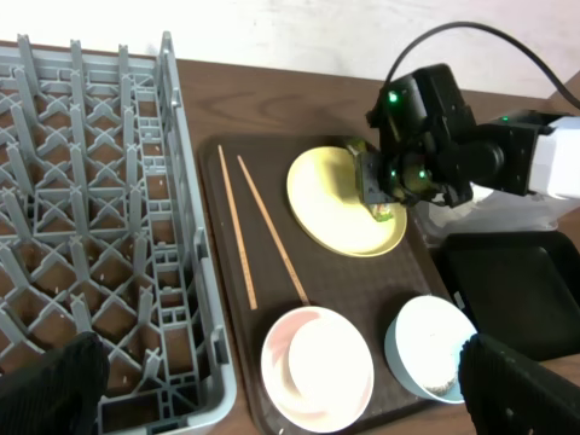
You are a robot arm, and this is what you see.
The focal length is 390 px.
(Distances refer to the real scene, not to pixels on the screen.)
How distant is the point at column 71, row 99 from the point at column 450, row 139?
46.5 cm
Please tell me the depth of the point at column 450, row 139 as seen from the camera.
37.2 cm
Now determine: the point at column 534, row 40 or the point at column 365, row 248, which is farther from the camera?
the point at column 534, row 40
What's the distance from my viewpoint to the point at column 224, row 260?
46.6 cm
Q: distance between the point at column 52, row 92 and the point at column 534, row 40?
90.5 cm
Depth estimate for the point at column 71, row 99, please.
50.6 cm
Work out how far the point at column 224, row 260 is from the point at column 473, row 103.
70.1 cm
